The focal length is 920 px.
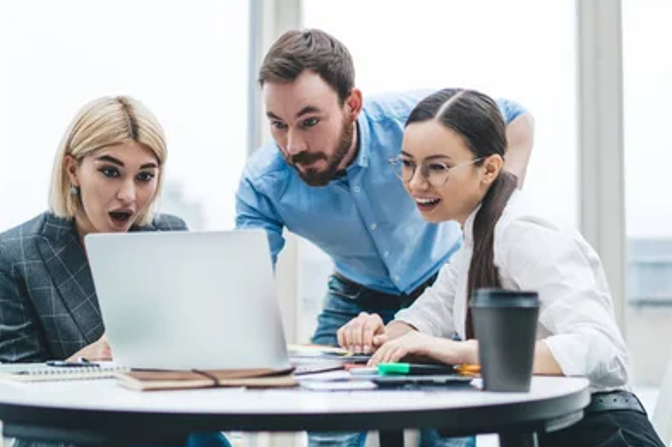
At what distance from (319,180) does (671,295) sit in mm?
1240

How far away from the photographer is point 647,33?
2676 mm

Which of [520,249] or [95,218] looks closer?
[520,249]

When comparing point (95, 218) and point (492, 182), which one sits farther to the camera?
point (95, 218)

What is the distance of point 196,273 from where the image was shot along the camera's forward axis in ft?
3.45

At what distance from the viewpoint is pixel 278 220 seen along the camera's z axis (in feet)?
6.93

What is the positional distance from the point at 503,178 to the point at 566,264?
0.24 meters

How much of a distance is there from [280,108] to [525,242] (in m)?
0.68

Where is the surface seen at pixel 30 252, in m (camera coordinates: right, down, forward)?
(-0.59, 0.06, 1.78)

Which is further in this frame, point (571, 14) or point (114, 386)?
point (571, 14)

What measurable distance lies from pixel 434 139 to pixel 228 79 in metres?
1.57

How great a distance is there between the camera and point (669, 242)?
264 cm

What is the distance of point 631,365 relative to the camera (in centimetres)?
265

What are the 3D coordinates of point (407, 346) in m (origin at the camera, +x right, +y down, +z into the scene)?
(0.09, 0.16, 1.20)

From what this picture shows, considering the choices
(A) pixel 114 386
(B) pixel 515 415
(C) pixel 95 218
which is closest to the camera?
(B) pixel 515 415

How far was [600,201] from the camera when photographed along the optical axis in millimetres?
2614

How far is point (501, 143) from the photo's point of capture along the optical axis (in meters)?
1.48

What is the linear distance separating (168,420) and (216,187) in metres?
2.06

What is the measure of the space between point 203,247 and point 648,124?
6.46 feet

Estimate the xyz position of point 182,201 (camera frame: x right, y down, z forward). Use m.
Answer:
(-0.48, -0.07, 2.89)

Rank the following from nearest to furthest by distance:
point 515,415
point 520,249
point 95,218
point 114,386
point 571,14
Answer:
point 515,415
point 114,386
point 520,249
point 95,218
point 571,14

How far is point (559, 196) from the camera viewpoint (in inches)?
105

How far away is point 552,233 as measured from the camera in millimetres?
1317
